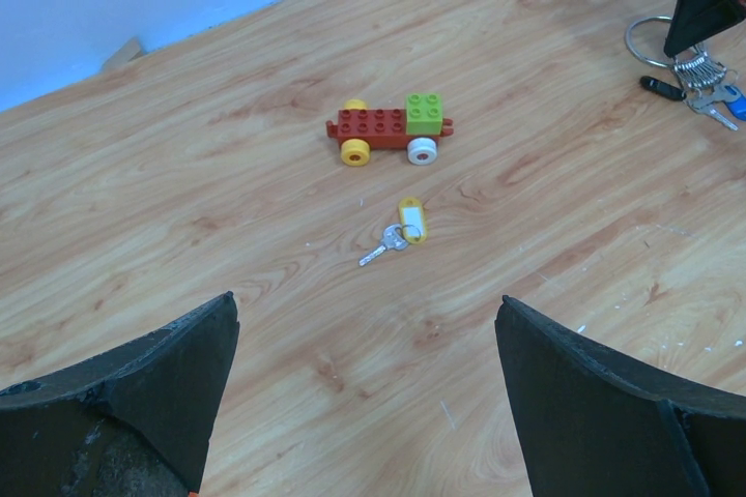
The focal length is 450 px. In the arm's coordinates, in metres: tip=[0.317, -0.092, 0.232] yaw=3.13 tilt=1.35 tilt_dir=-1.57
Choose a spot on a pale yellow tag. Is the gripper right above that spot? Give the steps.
Pale yellow tag: at (411, 220)
Spot straight below the gripper: (382, 401)
Offset right in the picture ≈ 0.027 m
Offset up in the picture ≈ 0.156 m
Picture right, in the arm's axes = (cos(yaw), sin(yaw)) = (cos(3.13), sin(3.13)) = (-1.000, 0.012)
Picture up, in the arm's axes = (-sin(yaw), cos(yaw)) = (-0.012, -1.000)
Move = offset right * picture right + offset up * picture up = 0.027 * (-1.000, 0.012) + 0.156 * (-0.012, -1.000) = (-0.029, -0.156) m
Target = tip + move = (0.317, -0.092) + (-0.029, -0.156) = (0.288, -0.248) m
Distance to move = sqrt((-0.029)^2 + (-0.156)^2) = 0.159 m
Lined up (within 0.02 m)? 0.159 >= 0.02, so no
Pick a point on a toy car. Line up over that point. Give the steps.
Toy car: at (390, 124)
Spot straight below the gripper: (382, 401)
Offset right in the picture ≈ 0.009 m
Offset up in the picture ≈ 0.244 m
Picture right, in the arm's axes = (cos(yaw), sin(yaw)) = (cos(3.13), sin(3.13)) = (-1.000, 0.012)
Picture up, in the arm's axes = (-sin(yaw), cos(yaw)) = (-0.012, -1.000)
Move = offset right * picture right + offset up * picture up = 0.009 * (-1.000, 0.012) + 0.244 * (-0.012, -1.000) = (-0.012, -0.244) m
Target = tip + move = (0.317, -0.092) + (-0.012, -0.244) = (0.305, -0.336) m
Distance to move = sqrt((-0.012)^2 + (-0.244)^2) = 0.244 m
Lined up before the move (within 0.02 m)? 0.244 >= 0.02, so no
